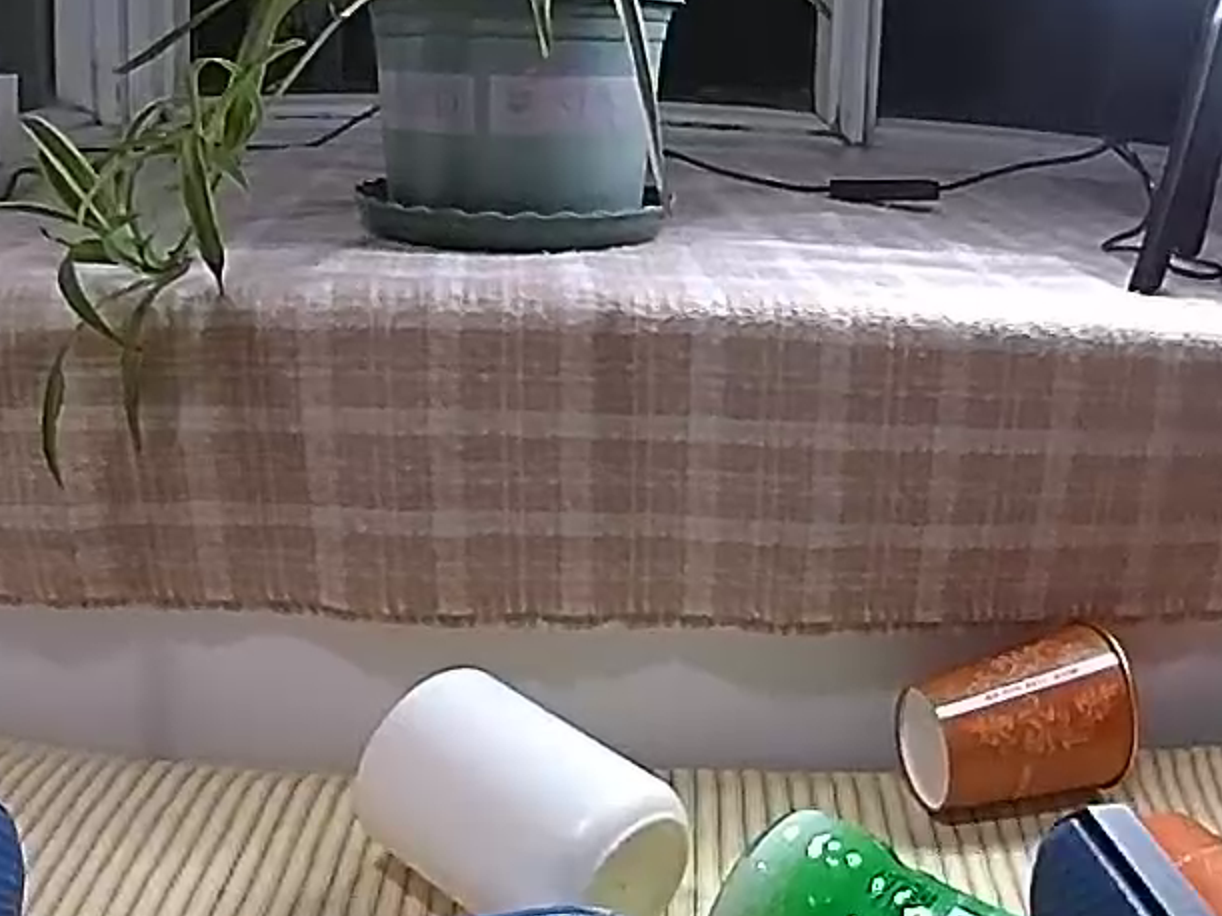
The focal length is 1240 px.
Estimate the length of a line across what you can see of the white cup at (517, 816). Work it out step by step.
Physical size ≈ 11.1 cm
Edge pixels: (376, 729), (664, 906)
Apparent size = √((664 − 376)² + (906 − 729)²) = 338 px
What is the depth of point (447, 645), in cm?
48.9
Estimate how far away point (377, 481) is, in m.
0.46
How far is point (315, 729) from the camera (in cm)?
50.4
